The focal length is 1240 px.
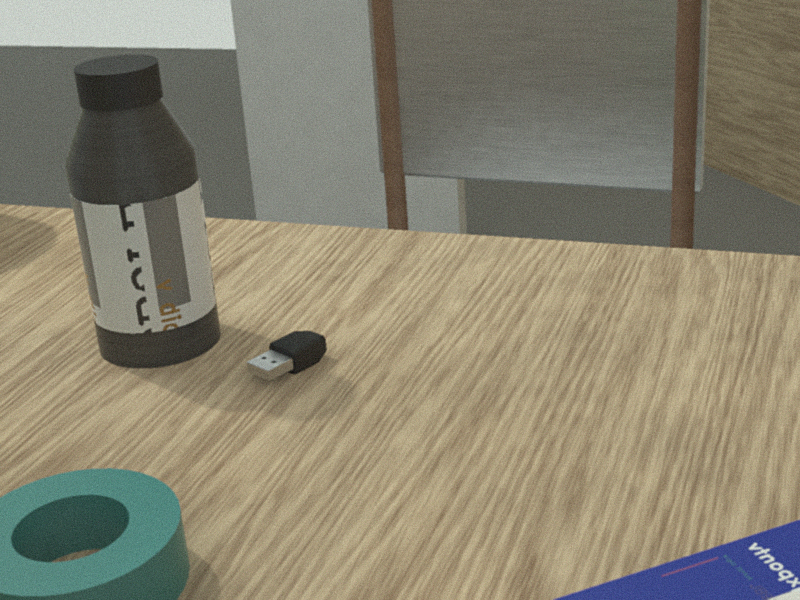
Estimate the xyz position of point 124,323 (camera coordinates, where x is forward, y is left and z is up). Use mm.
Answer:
(462, 103, -9)

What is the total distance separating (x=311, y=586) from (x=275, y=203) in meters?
2.57

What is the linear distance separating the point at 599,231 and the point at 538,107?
4.866ft

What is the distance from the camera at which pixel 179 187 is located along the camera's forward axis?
449 millimetres

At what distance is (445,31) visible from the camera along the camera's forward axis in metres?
1.54

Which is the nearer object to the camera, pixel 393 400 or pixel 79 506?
pixel 79 506

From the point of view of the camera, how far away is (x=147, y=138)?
1.444 ft

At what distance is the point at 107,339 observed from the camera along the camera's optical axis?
470 mm

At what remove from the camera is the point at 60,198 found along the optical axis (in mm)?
3471

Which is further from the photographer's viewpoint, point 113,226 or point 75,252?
point 75,252

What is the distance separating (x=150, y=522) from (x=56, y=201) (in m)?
3.25

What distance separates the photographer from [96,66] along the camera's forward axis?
0.44 m

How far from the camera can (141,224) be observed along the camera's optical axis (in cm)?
44.5

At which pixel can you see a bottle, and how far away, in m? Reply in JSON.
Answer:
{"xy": [140, 218], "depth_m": 0.444}

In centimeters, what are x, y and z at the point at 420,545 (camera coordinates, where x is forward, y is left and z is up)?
(35.5, -0.6, -7.0)

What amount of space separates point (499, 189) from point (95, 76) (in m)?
2.90

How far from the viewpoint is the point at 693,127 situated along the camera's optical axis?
146.9cm
